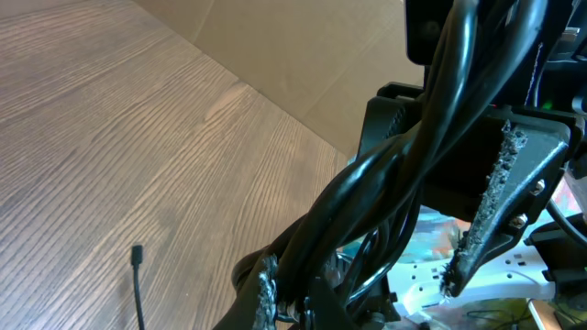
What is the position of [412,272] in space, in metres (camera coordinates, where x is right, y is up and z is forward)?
(0.171, -0.156, 0.432)

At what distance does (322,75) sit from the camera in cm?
83.1

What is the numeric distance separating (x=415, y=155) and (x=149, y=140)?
56.3cm

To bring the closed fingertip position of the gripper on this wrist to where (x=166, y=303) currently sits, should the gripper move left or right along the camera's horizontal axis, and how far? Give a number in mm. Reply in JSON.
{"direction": "left", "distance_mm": 177}

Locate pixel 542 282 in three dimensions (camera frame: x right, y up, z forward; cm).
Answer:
(29.7, -14.1, 35.3)

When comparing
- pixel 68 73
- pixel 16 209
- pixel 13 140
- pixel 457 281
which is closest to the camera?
pixel 457 281

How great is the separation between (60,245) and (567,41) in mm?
538

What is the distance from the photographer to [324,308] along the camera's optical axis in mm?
62

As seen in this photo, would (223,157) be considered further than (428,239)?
No

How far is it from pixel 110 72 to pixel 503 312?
173.2 cm

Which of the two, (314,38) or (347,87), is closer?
(314,38)

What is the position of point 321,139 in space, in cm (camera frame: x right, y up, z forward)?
(8.6, 8.2, 95.3)

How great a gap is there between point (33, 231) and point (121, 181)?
13.0 centimetres

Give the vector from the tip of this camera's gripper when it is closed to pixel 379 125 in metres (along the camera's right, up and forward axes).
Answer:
(0.046, 0.055, 0.063)

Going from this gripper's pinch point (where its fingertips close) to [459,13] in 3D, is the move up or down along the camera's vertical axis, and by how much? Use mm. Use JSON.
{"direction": "up", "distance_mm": 77}

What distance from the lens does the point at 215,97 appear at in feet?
2.490

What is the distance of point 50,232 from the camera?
382 millimetres

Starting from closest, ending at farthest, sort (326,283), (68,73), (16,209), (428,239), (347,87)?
(326,283)
(16,209)
(68,73)
(347,87)
(428,239)

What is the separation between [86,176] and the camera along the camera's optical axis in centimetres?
45.0

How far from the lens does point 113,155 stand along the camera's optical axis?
1.632 feet

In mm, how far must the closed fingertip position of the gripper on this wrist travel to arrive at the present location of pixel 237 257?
456

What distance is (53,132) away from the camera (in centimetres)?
46.1

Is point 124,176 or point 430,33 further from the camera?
point 124,176

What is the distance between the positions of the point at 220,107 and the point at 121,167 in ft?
1.016

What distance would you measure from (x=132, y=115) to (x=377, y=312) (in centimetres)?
54.6

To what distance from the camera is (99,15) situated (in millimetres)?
683

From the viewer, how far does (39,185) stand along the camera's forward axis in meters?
0.406
